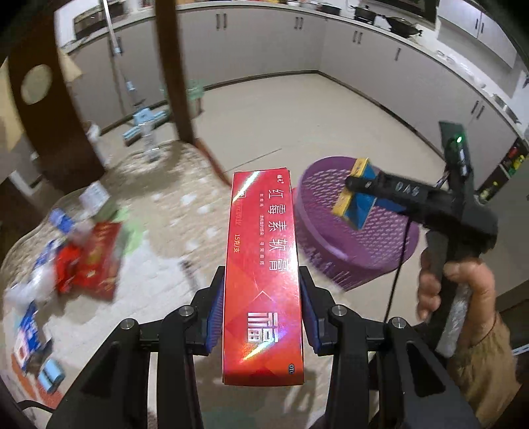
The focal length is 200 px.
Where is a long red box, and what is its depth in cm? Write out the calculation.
Position in the image: (263, 274)
Edges: (224, 278), (298, 276)
Apparent size = √((298 - 224)² + (278 - 276)²) = 74 px
Real size ≈ 3.9 cm
Depth = focal length · real size / apparent size = 200 · 3.9 / 74 = 10.5 cm
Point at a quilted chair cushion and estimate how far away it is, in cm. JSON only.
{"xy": [159, 211], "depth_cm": 24.6}
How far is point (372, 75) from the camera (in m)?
1.301
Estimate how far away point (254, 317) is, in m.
0.093
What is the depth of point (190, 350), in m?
0.062
